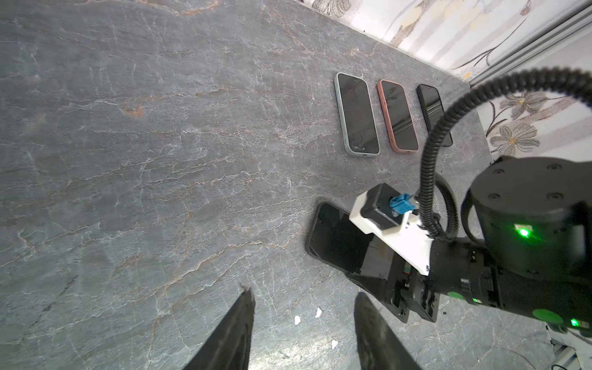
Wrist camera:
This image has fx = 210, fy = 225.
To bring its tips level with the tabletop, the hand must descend 6.4 inches.
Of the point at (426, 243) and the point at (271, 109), the point at (271, 109) is lower.
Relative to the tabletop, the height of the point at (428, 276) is 4.1 inches.
